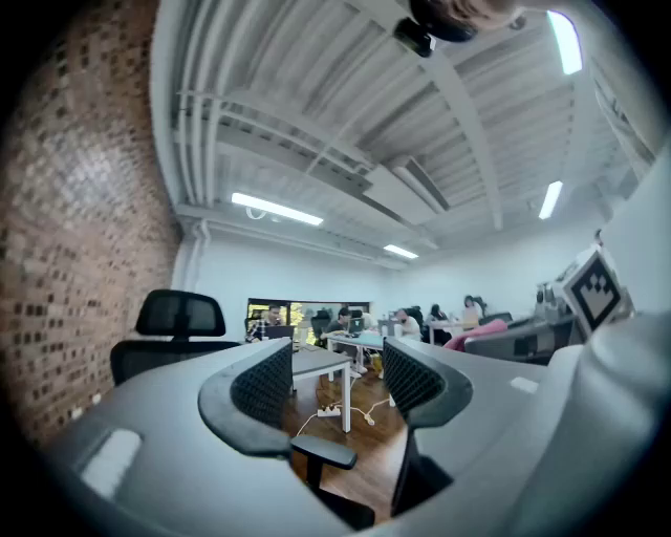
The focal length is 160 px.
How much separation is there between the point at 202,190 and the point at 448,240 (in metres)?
5.133

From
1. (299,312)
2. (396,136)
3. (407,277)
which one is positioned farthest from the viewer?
(407,277)

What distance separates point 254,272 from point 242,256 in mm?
363

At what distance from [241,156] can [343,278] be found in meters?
3.340

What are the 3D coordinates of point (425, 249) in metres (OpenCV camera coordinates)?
(2.425, -0.398, 4.024)

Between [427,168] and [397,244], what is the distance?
6.829ft

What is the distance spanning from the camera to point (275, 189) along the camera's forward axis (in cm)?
213.9

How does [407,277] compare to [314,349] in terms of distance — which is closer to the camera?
[314,349]

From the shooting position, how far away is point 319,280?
3.613 meters

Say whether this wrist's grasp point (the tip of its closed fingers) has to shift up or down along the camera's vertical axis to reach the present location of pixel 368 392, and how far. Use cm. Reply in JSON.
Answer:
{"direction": "down", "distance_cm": 172.2}

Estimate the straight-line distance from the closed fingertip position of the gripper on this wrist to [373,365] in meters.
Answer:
3.082

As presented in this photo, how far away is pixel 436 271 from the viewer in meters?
3.839

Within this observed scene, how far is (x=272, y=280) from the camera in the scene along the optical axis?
2.949 metres

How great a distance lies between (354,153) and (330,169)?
534mm

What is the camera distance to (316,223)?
208.5 centimetres

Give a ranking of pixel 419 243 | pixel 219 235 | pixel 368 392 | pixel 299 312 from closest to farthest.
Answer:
1. pixel 368 392
2. pixel 219 235
3. pixel 299 312
4. pixel 419 243

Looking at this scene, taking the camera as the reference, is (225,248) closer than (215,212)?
No

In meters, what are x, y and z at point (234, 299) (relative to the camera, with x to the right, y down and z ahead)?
(-1.800, 0.631, 2.450)

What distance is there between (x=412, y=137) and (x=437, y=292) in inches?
143.60

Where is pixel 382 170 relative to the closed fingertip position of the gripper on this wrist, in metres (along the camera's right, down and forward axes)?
(0.466, -1.036, 1.384)

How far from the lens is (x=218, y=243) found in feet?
7.955

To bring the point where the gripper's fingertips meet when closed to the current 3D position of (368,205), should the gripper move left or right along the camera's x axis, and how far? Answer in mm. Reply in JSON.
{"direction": "right", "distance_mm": 435}

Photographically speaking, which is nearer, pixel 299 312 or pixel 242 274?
pixel 242 274

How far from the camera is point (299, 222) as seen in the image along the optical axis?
113.46 inches

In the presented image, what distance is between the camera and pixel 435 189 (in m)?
1.847

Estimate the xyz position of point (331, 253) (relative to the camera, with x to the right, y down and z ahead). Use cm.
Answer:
(-11.4, -22.1, 337.8)

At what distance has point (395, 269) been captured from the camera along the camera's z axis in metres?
4.531
